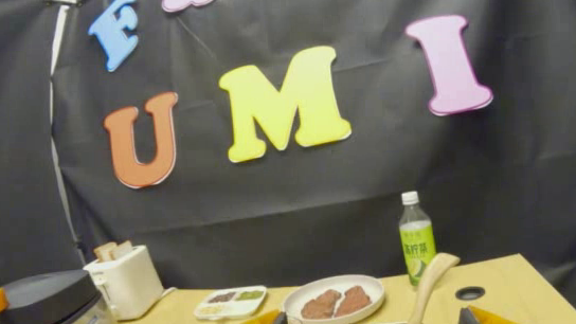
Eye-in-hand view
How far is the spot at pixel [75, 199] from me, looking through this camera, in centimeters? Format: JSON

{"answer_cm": 110.2}

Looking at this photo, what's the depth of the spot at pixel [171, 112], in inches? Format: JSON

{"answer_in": 40.7}

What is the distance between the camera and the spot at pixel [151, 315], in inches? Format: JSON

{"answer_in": 28.7}

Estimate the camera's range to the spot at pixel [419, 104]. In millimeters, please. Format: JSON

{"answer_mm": 792}

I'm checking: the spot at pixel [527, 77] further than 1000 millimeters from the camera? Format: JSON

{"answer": false}

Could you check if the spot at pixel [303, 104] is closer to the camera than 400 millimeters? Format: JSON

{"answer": false}

